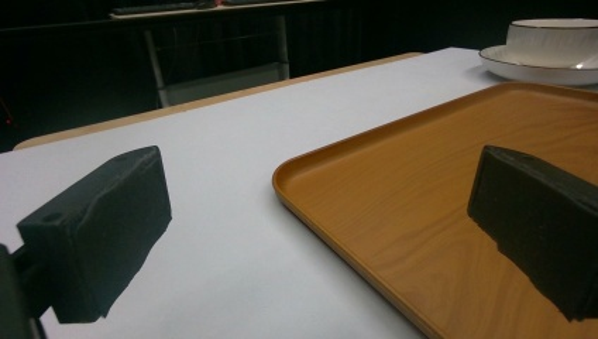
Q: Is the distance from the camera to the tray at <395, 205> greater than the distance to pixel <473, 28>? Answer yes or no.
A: No.
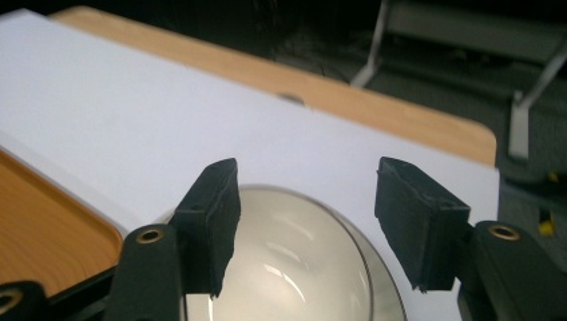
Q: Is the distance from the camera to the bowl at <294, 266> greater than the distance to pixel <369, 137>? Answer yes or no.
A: No.
